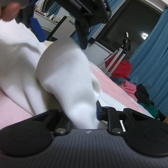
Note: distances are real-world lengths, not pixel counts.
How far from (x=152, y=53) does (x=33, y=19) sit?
1.722 metres

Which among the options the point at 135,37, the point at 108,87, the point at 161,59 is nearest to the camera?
the point at 108,87

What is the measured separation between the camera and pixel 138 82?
144.1cm

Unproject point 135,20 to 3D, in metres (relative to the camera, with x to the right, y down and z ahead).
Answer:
(1.052, -1.333, 1.465)

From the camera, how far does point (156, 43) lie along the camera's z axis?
118.4cm

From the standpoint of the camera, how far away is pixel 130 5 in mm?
1427

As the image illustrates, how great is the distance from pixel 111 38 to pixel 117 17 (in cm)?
54.2

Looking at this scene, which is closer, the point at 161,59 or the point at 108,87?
the point at 108,87

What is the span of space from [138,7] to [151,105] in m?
2.057

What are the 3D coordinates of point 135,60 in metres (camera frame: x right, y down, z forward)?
(0.849, -0.395, 1.411)

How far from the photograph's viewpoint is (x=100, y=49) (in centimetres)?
173.7

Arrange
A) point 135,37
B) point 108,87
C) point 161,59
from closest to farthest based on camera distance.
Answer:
point 108,87
point 161,59
point 135,37

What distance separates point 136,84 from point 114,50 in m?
0.763

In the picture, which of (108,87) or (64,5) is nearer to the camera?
(64,5)

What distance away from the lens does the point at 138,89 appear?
1.302 meters

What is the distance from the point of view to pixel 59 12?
1558 millimetres

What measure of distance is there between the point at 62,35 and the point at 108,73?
2.887 feet

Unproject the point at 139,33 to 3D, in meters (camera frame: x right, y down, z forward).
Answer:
(1.084, -0.991, 1.474)

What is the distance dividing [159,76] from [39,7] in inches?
100.03

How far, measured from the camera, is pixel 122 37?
1.640 metres

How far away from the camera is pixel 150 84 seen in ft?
4.518

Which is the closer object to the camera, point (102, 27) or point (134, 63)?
point (134, 63)

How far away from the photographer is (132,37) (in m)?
1.553
